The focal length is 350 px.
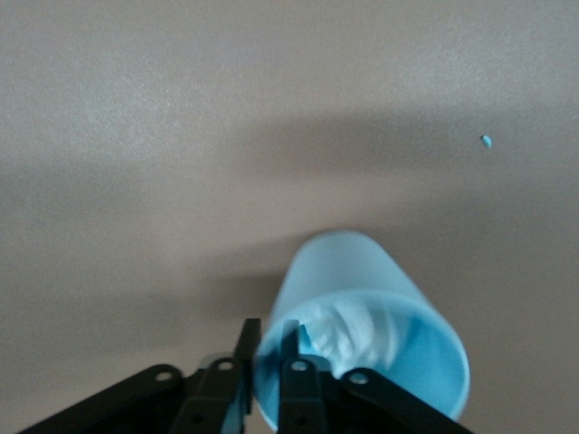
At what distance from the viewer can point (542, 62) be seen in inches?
7.16

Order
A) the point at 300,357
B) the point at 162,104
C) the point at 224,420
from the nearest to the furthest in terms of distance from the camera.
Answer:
the point at 224,420 → the point at 300,357 → the point at 162,104

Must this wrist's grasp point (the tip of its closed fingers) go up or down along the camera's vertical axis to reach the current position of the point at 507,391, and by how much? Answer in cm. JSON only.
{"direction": "down", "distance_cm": 5.4}

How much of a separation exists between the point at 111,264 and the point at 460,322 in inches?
8.40

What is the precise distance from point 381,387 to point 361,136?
12.5 cm

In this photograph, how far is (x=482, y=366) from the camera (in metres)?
0.23

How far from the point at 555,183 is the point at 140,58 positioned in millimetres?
234

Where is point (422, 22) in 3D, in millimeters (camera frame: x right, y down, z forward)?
(65, -99, 173)

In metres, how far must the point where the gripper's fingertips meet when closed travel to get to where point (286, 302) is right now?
0.03

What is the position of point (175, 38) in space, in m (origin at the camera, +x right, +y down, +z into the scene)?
(-0.057, -0.089, 0.169)

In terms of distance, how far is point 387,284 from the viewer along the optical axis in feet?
0.55

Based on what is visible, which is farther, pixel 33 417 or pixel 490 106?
pixel 33 417

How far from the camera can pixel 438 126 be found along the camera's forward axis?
18.7 cm

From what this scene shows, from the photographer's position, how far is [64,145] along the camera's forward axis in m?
0.18

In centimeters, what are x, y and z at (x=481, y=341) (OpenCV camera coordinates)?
(12.2, 7.8, 22.4)

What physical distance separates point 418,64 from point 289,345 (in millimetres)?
151

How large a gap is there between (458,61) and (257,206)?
129 millimetres

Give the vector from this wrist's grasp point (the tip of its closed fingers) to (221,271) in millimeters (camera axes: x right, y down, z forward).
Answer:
(-31, -33, 38)

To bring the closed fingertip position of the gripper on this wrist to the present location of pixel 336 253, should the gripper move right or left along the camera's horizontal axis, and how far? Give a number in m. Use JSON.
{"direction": "right", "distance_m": 0.033}

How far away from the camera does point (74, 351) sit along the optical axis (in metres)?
0.21

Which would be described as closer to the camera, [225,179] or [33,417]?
[225,179]

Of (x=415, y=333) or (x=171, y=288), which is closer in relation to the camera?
(x=415, y=333)

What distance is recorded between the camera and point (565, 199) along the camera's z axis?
0.664 ft

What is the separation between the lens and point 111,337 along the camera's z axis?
209 millimetres

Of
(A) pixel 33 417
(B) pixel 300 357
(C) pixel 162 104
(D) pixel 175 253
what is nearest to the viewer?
(B) pixel 300 357

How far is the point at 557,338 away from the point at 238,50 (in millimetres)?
263

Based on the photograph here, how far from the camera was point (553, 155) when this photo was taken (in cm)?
19.5
